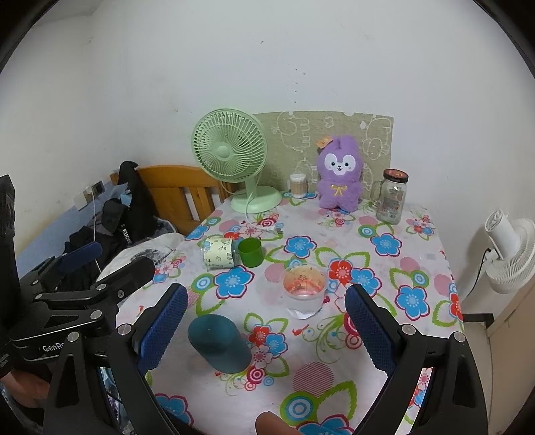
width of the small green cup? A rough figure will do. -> Roughly 5 centimeters.
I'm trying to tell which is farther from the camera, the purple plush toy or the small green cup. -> The purple plush toy.
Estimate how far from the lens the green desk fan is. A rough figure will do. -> Roughly 48 centimeters.
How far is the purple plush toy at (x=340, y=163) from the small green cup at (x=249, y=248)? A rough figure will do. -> Roughly 34 centimeters.
